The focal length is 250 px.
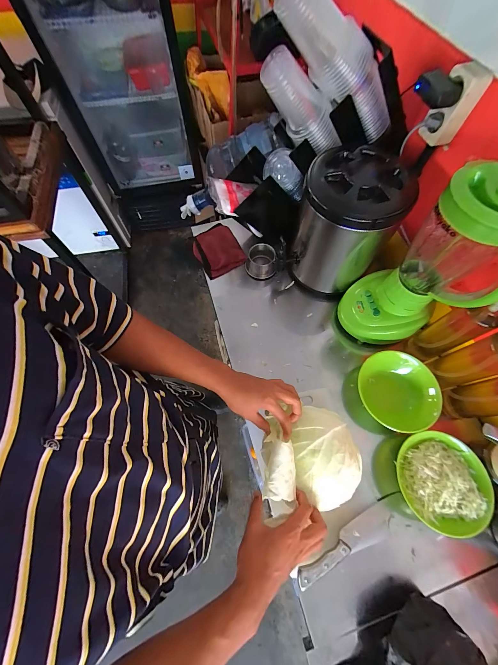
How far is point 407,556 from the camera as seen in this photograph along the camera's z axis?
1.572 feet

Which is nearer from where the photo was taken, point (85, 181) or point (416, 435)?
point (416, 435)

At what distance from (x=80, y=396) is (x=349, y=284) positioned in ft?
2.059

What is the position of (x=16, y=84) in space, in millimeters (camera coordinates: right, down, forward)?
(-825, -879, 899)

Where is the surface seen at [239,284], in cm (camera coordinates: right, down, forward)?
(-2.9, -14.4, 75.8)

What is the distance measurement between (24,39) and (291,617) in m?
2.358

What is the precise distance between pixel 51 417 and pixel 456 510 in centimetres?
65.3

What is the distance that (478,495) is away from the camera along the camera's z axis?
47.1 centimetres

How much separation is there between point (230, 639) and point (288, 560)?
0.343 ft

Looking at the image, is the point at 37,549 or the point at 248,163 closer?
the point at 37,549

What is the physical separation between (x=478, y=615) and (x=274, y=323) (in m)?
0.699

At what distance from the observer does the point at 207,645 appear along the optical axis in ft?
0.969

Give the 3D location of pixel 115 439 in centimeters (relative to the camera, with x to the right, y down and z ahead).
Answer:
(-14.1, 11.3, 26.7)

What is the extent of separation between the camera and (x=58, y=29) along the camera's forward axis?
2.969ft

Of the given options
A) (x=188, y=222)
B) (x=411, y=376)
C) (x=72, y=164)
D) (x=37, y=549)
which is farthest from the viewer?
(x=188, y=222)

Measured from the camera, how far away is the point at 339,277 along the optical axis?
65.9cm

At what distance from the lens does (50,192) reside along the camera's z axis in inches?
39.41

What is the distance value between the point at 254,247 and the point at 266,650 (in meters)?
1.479

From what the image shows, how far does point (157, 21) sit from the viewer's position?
3.180 feet

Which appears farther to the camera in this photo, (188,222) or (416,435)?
(188,222)

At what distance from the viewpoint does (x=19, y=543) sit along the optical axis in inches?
6.72

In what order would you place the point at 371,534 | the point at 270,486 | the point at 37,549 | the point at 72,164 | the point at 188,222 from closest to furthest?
the point at 37,549 < the point at 270,486 < the point at 371,534 < the point at 72,164 < the point at 188,222

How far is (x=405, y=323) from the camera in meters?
0.575
